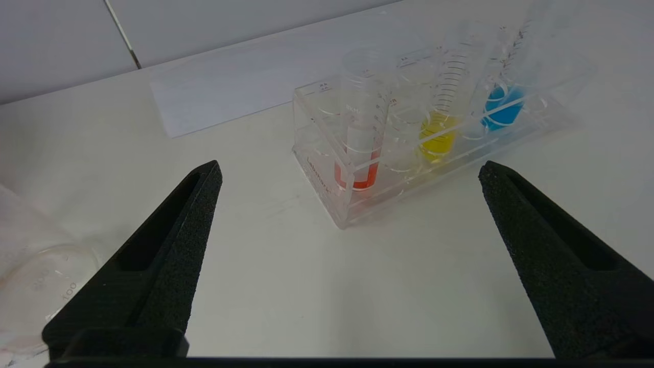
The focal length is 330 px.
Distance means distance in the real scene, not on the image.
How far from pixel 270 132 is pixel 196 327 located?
0.173 meters

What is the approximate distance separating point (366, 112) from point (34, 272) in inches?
10.06

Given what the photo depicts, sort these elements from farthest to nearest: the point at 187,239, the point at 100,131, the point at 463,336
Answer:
the point at 100,131
the point at 463,336
the point at 187,239

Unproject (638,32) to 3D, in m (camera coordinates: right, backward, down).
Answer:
(0.414, -0.431, -0.195)

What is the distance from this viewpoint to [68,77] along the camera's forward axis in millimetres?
327

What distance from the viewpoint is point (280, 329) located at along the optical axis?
0.217 metres

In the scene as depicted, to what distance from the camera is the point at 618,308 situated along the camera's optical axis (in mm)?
63

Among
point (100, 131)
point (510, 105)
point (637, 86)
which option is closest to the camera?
point (510, 105)

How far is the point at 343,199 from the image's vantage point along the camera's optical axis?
9.48 inches

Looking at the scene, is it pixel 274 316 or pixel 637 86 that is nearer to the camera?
pixel 274 316

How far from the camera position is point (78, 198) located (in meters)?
0.263

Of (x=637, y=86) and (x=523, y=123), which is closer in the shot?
(x=523, y=123)

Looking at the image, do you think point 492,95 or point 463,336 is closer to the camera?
point 463,336

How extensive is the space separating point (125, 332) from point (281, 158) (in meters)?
0.238

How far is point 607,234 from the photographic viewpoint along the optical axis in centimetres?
26.7

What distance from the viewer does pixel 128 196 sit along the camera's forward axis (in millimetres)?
266

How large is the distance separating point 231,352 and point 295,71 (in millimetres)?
272

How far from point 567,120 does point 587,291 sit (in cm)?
34.2

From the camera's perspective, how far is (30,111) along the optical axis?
0.311 metres

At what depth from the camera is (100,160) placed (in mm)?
285

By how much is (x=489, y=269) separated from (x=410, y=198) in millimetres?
79

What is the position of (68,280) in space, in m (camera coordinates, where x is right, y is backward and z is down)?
(-0.177, -0.226, 0.069)

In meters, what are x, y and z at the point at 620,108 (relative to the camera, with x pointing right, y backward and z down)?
(0.317, -0.349, -0.078)
